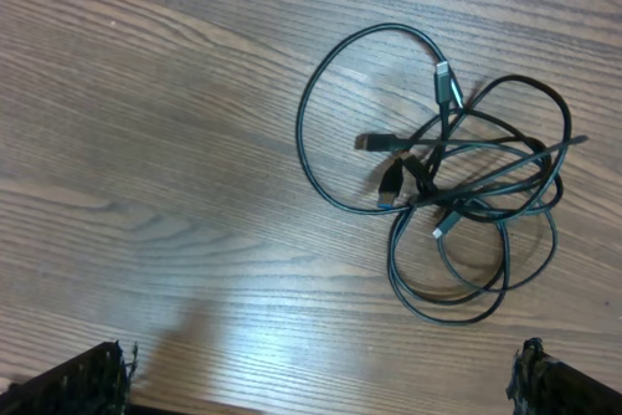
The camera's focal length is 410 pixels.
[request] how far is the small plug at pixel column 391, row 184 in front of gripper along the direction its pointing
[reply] 24.4 centimetres
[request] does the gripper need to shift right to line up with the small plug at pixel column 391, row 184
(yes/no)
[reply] yes
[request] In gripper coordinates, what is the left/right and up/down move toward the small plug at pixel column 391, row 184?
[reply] right by 5.5 centimetres; down by 4.6 centimetres
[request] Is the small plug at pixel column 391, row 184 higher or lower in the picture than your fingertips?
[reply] higher
